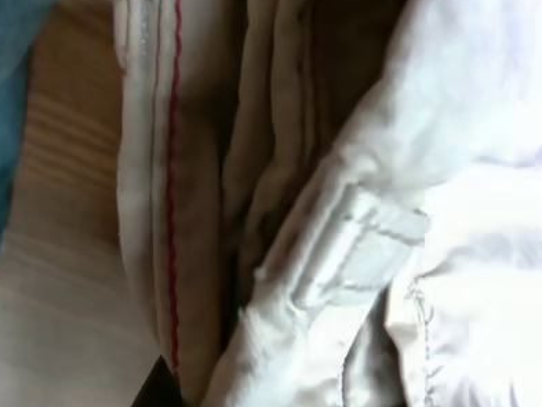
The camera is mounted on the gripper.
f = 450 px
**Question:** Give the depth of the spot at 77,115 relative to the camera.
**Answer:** The spot at 77,115 sits about 204 millimetres away.

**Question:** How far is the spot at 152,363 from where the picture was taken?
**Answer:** It's about 249 millimetres away.

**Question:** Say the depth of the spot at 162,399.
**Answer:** I'd say 68 millimetres.

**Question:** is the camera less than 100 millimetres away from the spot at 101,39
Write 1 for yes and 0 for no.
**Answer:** 0

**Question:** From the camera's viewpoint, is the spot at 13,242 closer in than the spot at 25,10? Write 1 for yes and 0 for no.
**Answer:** 0

